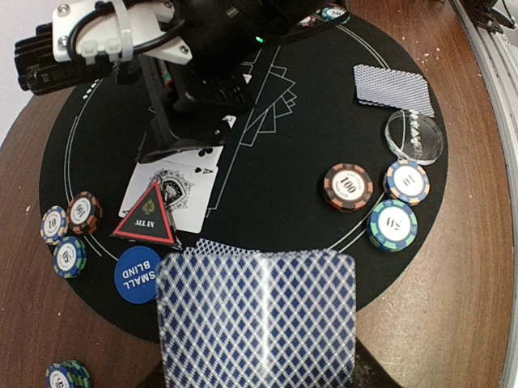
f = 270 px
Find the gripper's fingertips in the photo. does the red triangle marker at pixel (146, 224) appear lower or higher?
Higher
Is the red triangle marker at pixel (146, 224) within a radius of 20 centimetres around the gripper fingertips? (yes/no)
Yes
